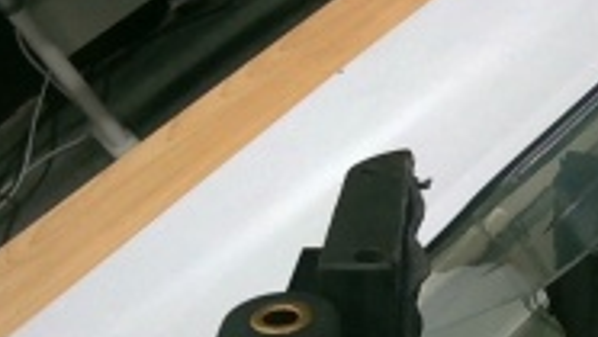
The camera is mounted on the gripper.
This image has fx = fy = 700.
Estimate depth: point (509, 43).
335 mm.
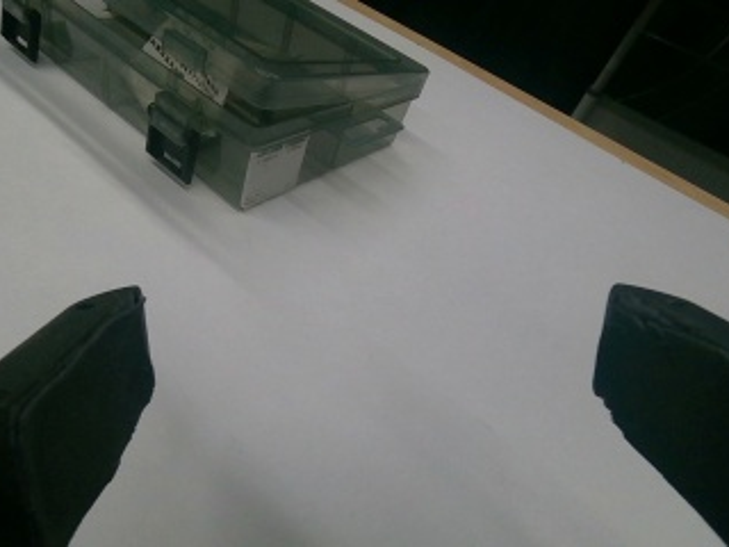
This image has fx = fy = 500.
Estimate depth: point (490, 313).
221 mm.
